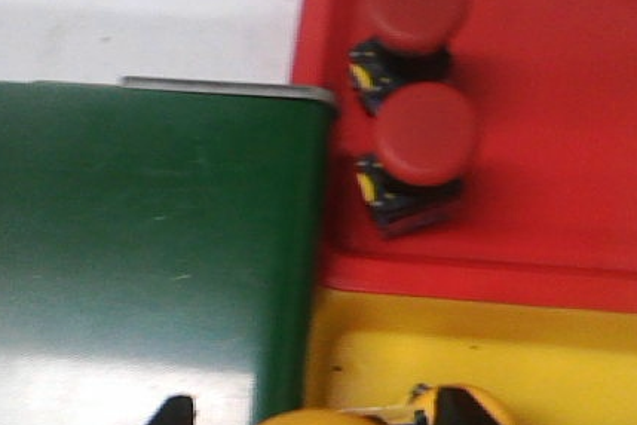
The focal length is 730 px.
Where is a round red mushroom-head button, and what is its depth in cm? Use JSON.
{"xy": [425, 127], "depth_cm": 25.3}
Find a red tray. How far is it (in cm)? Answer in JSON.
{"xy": [622, 48], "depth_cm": 34.5}
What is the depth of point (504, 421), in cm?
28.3
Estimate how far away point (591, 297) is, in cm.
28.4
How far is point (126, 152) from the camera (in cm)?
26.1
